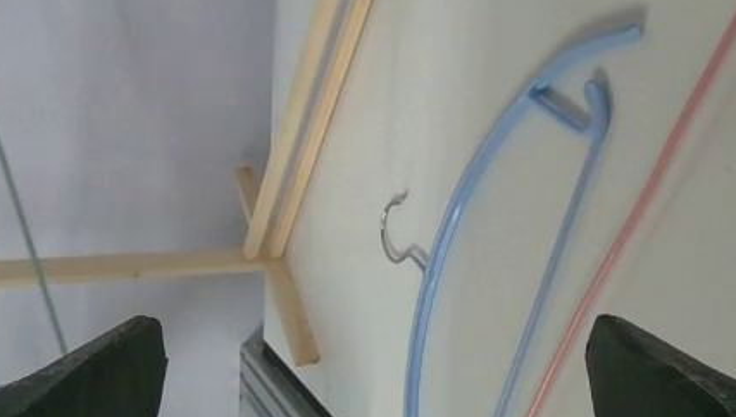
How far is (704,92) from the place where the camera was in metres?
0.327

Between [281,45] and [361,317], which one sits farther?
[281,45]

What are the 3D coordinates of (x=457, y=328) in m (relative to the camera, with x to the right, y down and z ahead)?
(0.062, 0.083, 0.512)

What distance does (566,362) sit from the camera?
0.414m

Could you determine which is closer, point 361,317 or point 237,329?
point 361,317

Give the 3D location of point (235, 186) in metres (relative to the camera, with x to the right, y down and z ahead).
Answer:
(-0.162, -0.025, 0.915)

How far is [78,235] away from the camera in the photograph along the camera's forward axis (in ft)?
2.779

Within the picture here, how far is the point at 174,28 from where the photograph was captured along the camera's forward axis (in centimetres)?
83.5

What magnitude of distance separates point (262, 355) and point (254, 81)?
335 millimetres

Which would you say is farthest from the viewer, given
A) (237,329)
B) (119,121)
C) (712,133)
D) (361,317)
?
(237,329)

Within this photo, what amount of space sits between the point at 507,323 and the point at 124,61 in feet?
1.818

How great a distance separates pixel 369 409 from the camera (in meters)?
0.639

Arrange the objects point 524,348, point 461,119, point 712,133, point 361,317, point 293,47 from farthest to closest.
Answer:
point 293,47 → point 361,317 → point 461,119 → point 524,348 → point 712,133

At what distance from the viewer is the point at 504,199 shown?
460mm

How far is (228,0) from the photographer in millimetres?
852

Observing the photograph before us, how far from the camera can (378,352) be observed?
62.2 cm

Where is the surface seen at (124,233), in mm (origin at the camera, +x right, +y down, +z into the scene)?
(-283, 30, 871)

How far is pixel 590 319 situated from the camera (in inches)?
15.56

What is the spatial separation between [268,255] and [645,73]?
517 millimetres

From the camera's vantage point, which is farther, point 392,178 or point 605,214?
point 392,178

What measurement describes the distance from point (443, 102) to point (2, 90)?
502 millimetres

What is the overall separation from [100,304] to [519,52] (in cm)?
63.0

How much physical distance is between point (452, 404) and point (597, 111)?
24.2 centimetres
